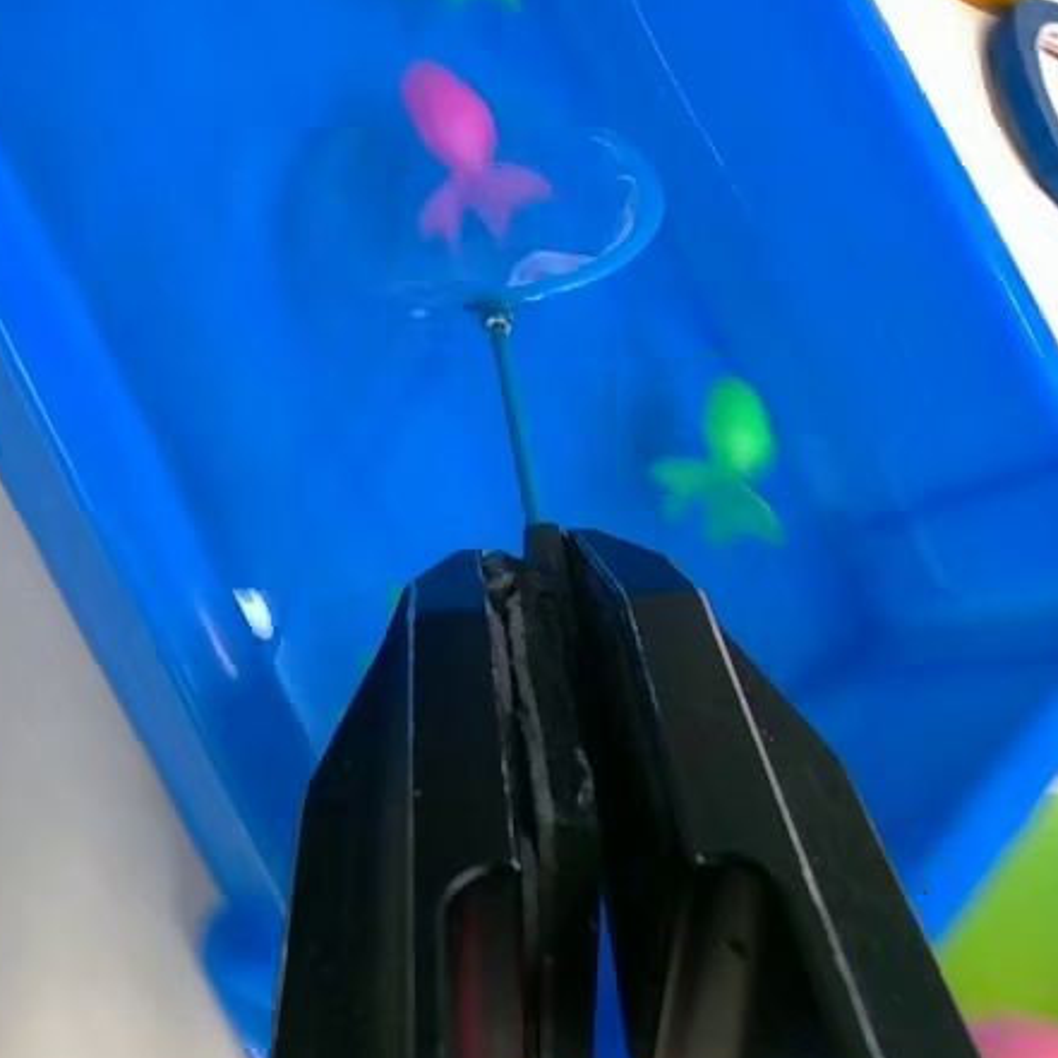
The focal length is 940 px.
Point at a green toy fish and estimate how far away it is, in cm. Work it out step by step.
Location: (737, 430)
Edge pixels: (707, 400), (721, 541)
Span in pixels = √((721 − 707)² + (541 − 400)²) = 142 px
Real span ≈ 3.5 cm
Distance from the camera = focal length × real span ÷ span in pixels = 940 × 3.5 ÷ 142 = 23.2 cm
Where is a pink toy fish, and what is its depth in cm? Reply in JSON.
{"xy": [449, 116], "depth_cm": 20.2}
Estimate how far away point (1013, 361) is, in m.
0.211
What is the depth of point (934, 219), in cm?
21.0
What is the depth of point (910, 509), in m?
0.233
